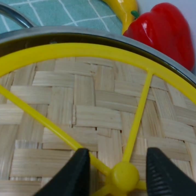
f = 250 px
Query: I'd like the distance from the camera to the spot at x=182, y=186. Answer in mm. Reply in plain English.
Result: The depth of the spot at x=182, y=186 is 80 mm.
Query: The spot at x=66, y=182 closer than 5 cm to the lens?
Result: no
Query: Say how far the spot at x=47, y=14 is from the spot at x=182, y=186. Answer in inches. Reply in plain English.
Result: Going straight from the spot at x=47, y=14 to the spot at x=182, y=186 covers 13.2 in.
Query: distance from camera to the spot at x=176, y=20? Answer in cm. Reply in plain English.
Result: The distance between the lens and the spot at x=176, y=20 is 31.7 cm.
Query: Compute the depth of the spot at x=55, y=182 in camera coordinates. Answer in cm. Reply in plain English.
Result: From where the picture was taken, the spot at x=55, y=182 is about 8.3 cm away.
